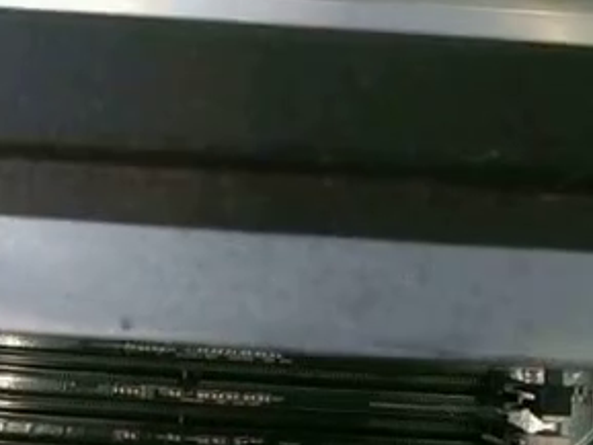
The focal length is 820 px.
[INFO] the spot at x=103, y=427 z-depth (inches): 7.4
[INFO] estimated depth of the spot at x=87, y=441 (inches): 7.4
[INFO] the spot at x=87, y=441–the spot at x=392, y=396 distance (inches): 2.8
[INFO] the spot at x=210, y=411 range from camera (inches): 7.5
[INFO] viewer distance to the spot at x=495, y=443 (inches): 7.5
